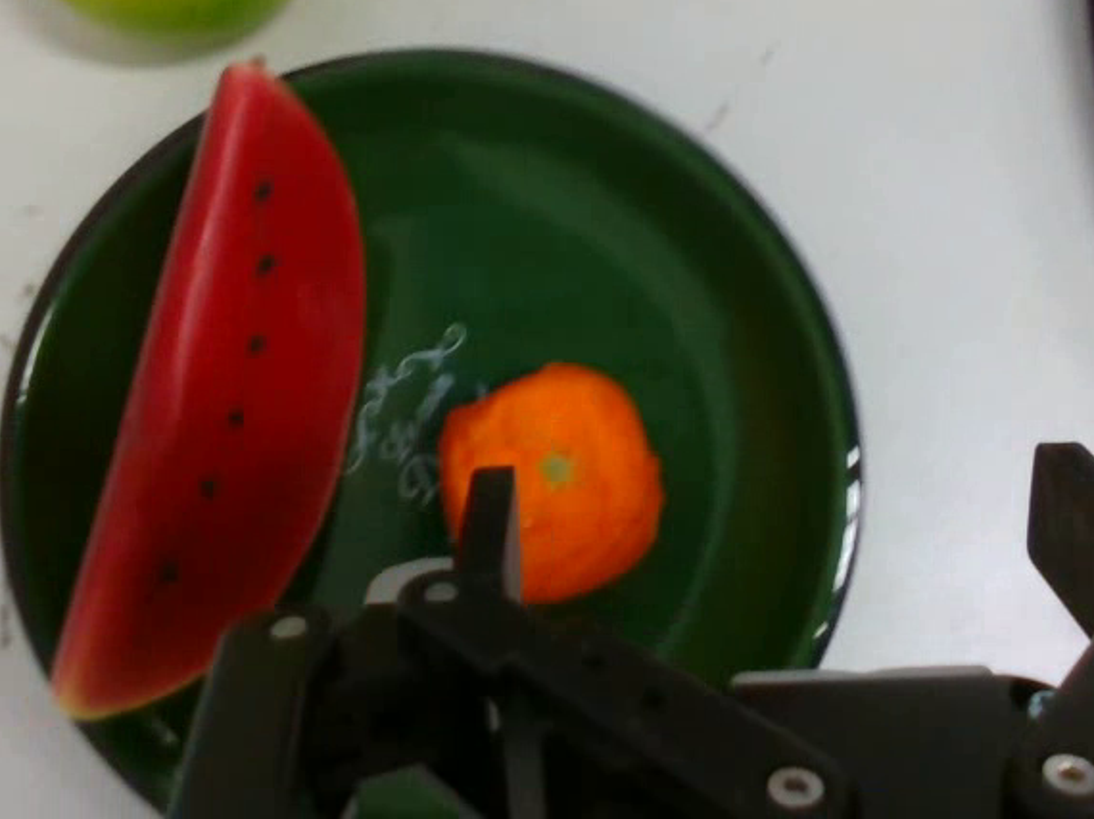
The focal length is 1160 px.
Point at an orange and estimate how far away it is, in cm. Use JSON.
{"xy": [567, 426], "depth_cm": 27.8}
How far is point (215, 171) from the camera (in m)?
0.251
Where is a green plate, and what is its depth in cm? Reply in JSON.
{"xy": [546, 223], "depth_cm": 32.4}
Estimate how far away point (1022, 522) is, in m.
0.321
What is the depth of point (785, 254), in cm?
30.0
